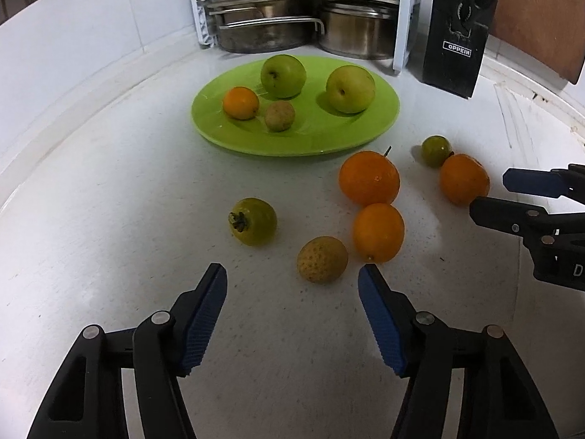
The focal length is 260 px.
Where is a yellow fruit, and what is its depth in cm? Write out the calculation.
Location: (324, 257)
Edge pixels: (297, 259), (347, 259)
Size in pixels = 347 - 297 = 50 px
Real size: about 2.8 cm
Depth = focal length * real size / size in pixels = 260 * 2.8 / 50 = 14.6 cm
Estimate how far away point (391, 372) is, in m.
0.108
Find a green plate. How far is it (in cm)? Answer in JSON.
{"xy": [319, 130], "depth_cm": 23.0}
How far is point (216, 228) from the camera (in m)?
0.173
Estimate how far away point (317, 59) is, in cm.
31.9
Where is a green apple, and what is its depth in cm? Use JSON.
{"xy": [282, 74], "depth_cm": 24.2}
